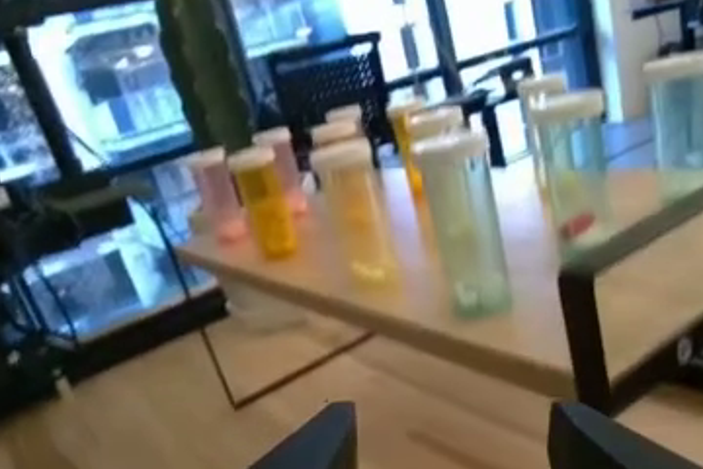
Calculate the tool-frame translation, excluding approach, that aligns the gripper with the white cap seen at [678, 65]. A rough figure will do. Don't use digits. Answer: Ten centimetres to the right, six centimetres up
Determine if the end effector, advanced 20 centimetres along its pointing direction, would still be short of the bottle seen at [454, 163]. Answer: No
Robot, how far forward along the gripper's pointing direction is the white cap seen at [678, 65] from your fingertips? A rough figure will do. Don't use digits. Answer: Eighteen centimetres
